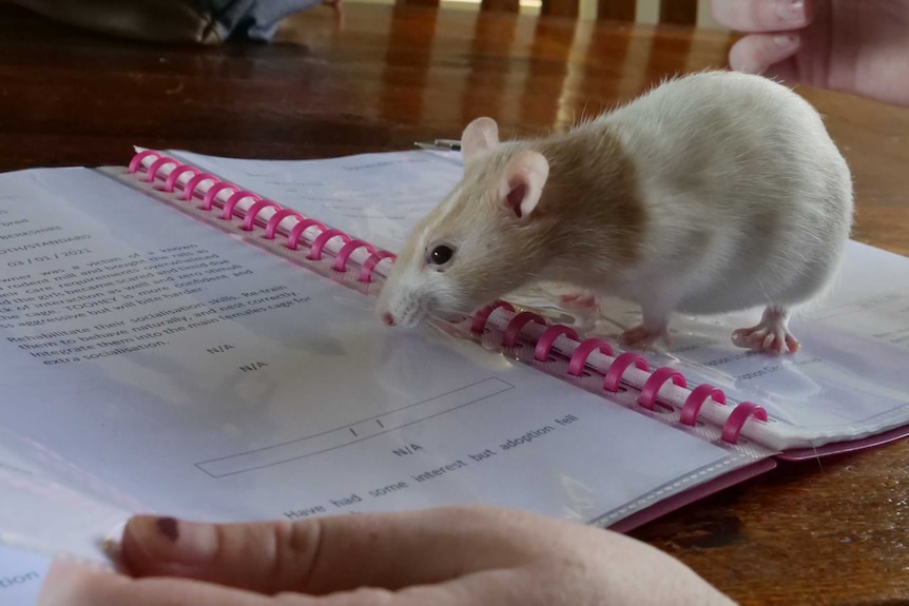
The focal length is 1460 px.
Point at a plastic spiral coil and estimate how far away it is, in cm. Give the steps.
Position in the image: (513, 334)
Edge pixels: (133, 160), (766, 418)
Apparent size = √((766 - 133)² + (418 - 160)²) = 684 px
Actual size ≈ 22.3 cm
Depth = focal length × actual size / apparent size = 1460 × 22.3 / 684 = 47.6 cm
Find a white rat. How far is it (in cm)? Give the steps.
Position in the image: (642, 211)
Edge pixels: (402, 249), (849, 186)
Apparent size = √((849 - 402)² + (249 - 186)²) = 451 px
Actual size ≈ 14.8 cm
Depth = focal length × actual size / apparent size = 1460 × 14.8 / 451 = 47.9 cm
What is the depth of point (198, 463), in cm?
37.5
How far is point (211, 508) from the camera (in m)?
0.359
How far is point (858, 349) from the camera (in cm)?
49.1
